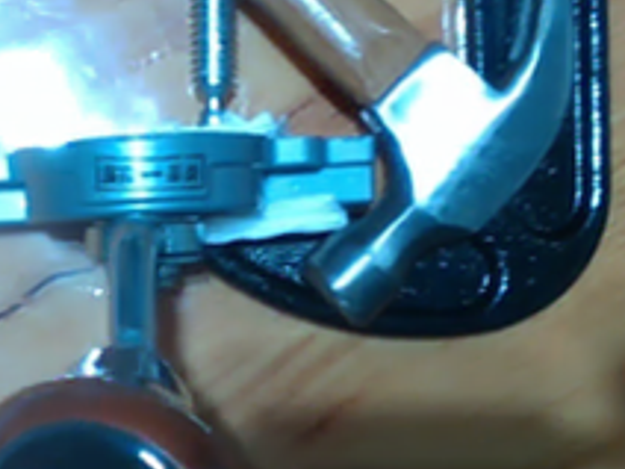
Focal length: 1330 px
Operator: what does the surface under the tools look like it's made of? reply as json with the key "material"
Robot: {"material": "wood"}
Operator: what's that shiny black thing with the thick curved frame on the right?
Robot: it's a c-clamp.
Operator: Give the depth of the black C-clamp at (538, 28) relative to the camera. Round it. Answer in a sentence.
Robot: It's roughly 42cm from the lens.
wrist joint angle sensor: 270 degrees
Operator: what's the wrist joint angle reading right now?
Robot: the wrist joint angle reads 270 degrees.
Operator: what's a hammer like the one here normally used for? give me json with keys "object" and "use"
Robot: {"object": "hammer", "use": "driving in and pulling out nails"}
